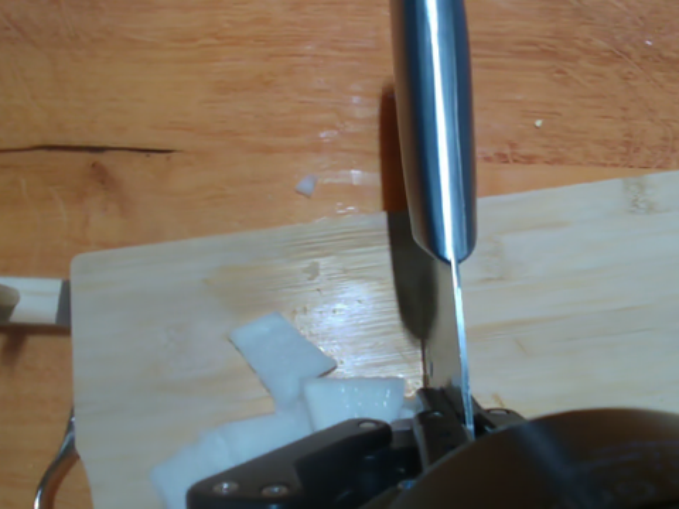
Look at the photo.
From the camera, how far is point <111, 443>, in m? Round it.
0.25 m
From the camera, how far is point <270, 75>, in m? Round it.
0.31 m
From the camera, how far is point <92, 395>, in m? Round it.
0.26 m
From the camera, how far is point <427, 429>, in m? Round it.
0.14 m
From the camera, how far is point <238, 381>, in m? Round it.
0.26 m
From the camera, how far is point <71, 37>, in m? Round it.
0.32 m
